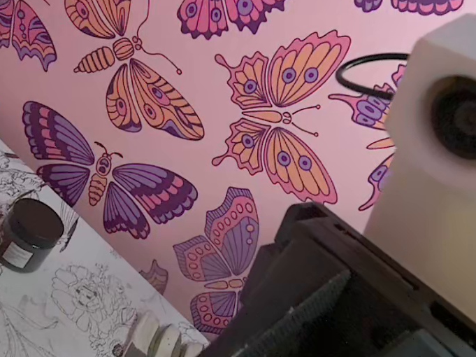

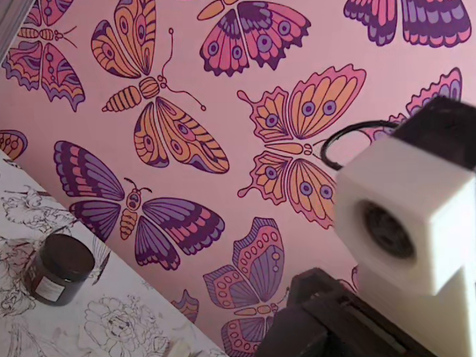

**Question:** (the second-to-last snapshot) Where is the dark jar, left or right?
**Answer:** Left.

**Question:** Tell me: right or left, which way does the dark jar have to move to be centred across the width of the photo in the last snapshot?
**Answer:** Right.

